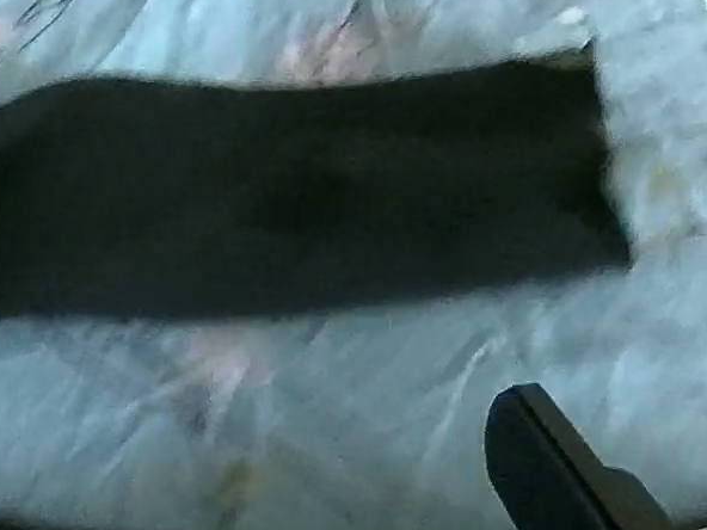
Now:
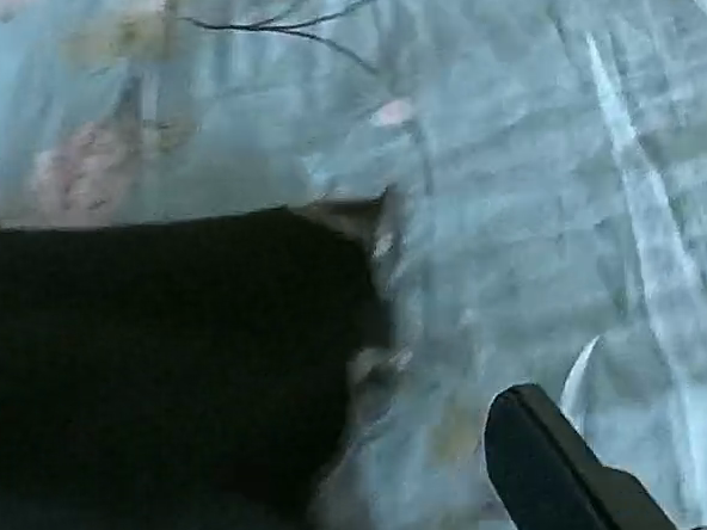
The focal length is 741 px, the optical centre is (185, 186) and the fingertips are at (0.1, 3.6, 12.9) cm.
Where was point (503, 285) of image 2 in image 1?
[670, 108]
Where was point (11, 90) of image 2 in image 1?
[249, 5]
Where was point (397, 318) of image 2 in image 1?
[606, 127]
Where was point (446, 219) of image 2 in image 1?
[623, 73]
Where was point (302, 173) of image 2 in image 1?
[514, 49]
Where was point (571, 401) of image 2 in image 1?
out of view
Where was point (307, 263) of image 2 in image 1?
[545, 89]
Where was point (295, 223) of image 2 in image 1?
[529, 67]
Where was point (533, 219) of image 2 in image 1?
[680, 73]
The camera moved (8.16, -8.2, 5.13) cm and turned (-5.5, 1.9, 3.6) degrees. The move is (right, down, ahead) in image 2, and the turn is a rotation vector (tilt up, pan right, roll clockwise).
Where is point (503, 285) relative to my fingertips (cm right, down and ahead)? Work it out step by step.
Same point in image 1: (670, 108)
Lens distortion: too large to triangulate
Depth by eye ~ 16.5 cm
Right of the camera ~ 7.6 cm
Down from the camera ~ 2.4 cm
Offset = (right, down, depth) - fingertips = (7.6, 2.4, 16.5) - (0.1, 3.6, 12.9) = (7.5, -1.2, 3.6) cm
Would closing now pinch that exact spot? no
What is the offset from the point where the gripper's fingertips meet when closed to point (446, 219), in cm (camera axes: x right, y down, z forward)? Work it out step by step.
Same point in image 1: (623, 73)
Lens distortion: too large to triangulate
Depth by eye ~ 18.2 cm
Right of the camera ~ 6.7 cm
Down from the camera ~ 0.8 cm
Offset = (right, down, depth) - fingertips = (6.7, 0.8, 18.2) - (0.1, 3.6, 12.9) = (6.6, -2.8, 5.3) cm
Would closing now pinch that exact spot? no
